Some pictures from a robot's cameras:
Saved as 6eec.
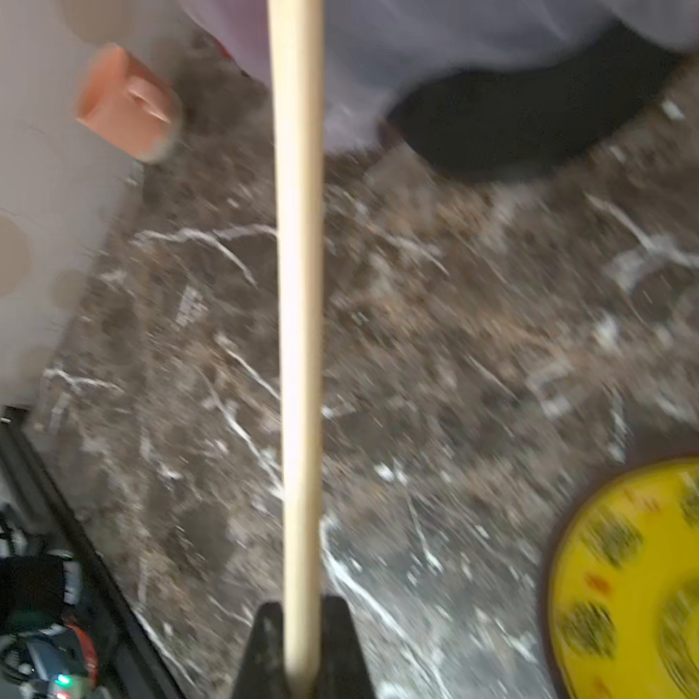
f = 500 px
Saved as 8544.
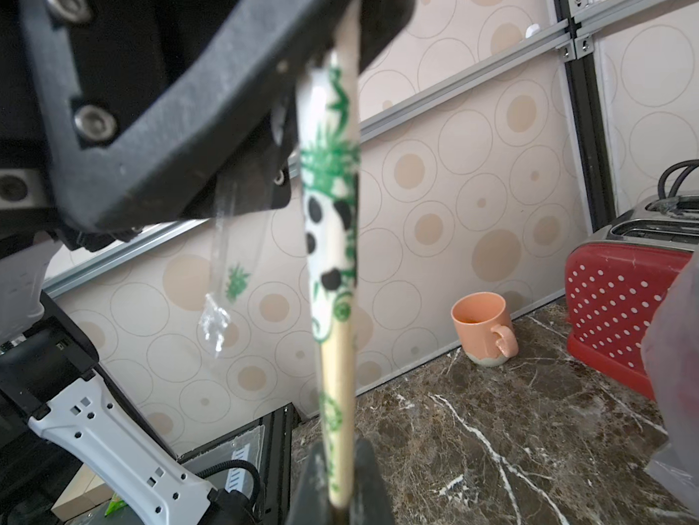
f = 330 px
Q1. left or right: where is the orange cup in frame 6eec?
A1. Left.

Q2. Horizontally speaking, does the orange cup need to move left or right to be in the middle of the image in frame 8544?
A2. Left.

